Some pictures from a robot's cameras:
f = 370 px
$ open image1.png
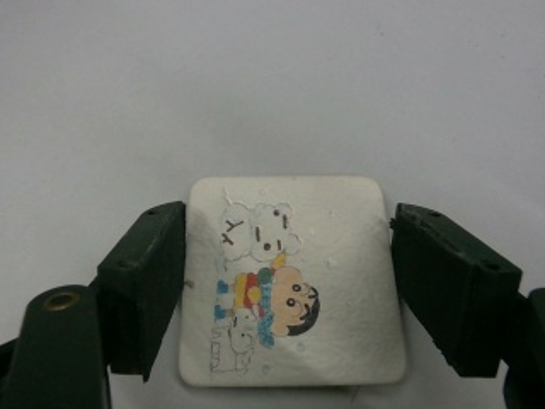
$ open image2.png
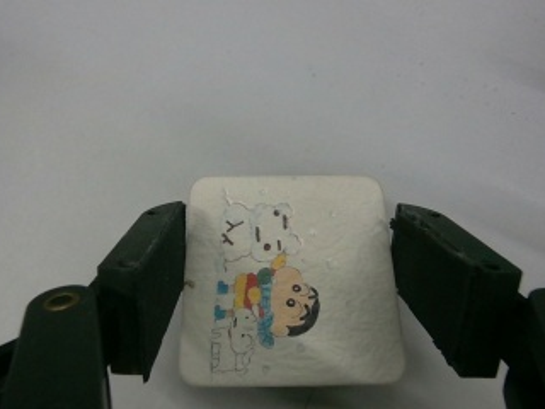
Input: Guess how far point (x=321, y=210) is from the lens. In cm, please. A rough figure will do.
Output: About 9 cm.
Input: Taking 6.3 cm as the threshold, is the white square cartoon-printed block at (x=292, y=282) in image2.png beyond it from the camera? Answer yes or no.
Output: Yes.
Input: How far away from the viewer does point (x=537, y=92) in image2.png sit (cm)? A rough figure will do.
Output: About 15 cm.
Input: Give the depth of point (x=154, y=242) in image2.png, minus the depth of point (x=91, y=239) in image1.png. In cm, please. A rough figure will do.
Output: -4 cm.
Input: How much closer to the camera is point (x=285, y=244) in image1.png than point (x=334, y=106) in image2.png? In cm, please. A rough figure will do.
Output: 6 cm.
